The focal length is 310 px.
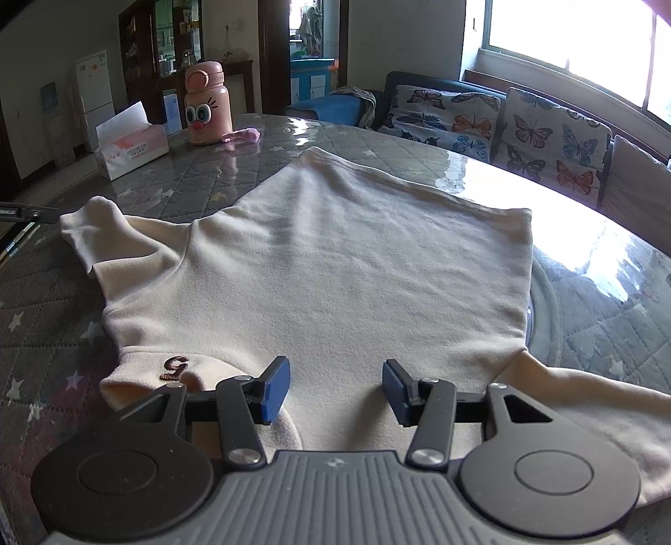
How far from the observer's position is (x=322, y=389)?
164 millimetres

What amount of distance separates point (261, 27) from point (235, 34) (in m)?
0.322

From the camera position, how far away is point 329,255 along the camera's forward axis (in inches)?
9.82

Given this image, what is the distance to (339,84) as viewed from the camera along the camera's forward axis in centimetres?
188.4

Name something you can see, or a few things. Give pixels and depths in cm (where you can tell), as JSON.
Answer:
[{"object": "table", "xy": [50, 302]}, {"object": "butterfly-print sofa", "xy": [524, 126], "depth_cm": 120.9}]

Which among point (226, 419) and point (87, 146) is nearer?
point (226, 419)

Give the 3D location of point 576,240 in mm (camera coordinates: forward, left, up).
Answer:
(290, -292, 61)

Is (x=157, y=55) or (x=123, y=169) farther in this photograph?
(x=157, y=55)

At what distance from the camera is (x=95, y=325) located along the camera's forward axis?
0.621 ft

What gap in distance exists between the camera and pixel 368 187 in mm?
336

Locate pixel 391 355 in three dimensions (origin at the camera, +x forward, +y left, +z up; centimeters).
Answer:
(18.2, -3.4, -3.9)

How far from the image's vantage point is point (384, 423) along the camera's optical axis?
147 millimetres

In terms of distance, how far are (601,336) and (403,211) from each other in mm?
227

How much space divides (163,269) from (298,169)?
0.205 meters

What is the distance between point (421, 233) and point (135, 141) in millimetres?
470

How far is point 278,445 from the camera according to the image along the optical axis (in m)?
0.122

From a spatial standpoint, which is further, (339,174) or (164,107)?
(164,107)

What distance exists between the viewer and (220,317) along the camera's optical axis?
0.641ft
